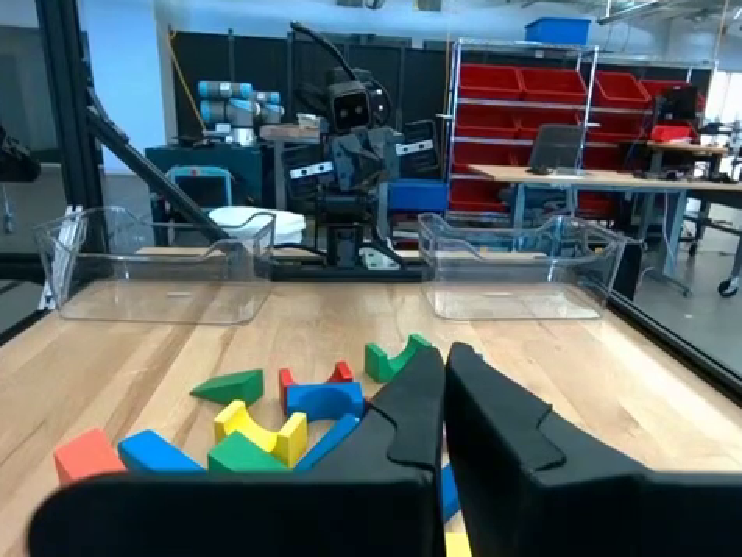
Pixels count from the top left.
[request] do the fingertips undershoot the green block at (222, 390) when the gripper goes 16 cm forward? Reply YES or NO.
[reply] YES
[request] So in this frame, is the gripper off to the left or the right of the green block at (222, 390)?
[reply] Right
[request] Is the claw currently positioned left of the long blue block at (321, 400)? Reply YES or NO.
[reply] NO
